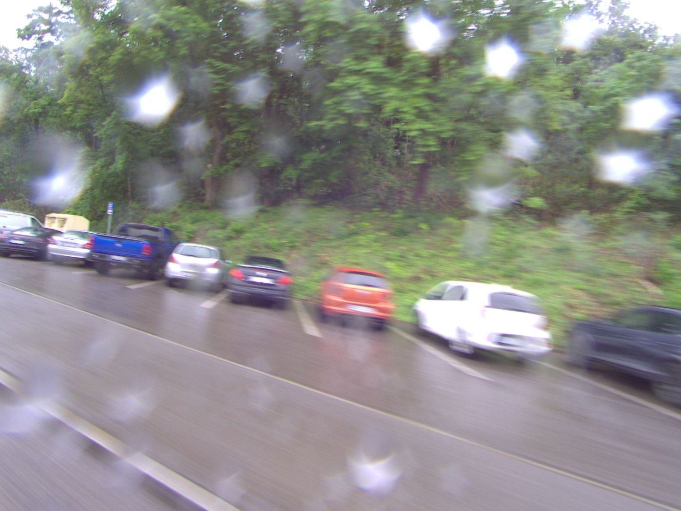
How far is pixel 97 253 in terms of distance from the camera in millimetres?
14462

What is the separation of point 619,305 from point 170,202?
26.5 meters

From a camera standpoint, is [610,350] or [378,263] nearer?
[610,350]

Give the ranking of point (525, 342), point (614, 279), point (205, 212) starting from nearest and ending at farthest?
point (525, 342) → point (614, 279) → point (205, 212)

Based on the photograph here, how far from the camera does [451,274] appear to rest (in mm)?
15338

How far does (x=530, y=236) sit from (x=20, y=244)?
21.0 meters

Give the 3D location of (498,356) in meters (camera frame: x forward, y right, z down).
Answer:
(8.12, 3.10, 1.91)

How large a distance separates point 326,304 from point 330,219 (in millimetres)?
12795

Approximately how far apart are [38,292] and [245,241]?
10.8 metres

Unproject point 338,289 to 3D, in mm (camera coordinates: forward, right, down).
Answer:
(10205, -38, 802)

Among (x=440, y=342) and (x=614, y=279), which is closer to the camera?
(x=440, y=342)

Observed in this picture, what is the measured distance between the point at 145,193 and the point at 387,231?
758 inches

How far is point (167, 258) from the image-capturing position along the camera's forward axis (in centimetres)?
1657

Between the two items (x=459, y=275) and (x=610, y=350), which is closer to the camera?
(x=610, y=350)

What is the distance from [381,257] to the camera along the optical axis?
17635mm

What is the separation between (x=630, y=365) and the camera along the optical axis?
24.6 ft

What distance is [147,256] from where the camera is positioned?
1461 centimetres

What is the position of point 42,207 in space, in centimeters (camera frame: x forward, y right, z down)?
(3193, -2214, -340)

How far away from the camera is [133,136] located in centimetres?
2763

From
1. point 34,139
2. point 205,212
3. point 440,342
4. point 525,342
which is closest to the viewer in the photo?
point 525,342

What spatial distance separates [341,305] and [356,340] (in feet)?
5.38

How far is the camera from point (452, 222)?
69.2 ft

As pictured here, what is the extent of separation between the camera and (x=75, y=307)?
8212 millimetres
